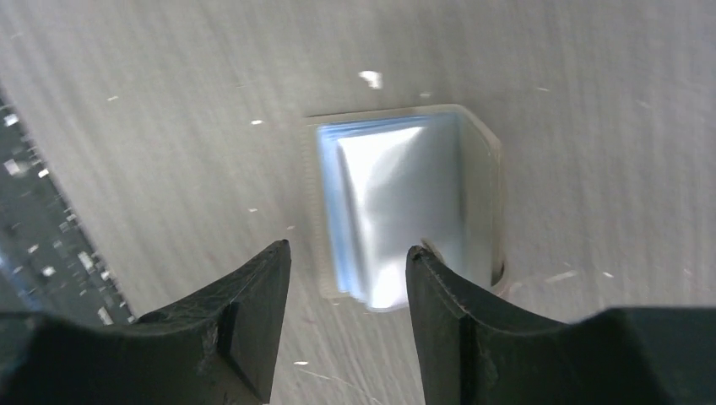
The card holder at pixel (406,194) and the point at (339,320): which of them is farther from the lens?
point at (339,320)
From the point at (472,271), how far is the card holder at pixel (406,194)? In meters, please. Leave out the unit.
0.06
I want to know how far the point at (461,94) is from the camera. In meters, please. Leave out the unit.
0.18
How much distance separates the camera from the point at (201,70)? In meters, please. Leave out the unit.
0.18
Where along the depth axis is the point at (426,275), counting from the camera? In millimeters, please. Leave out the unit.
109
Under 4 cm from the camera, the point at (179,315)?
nope
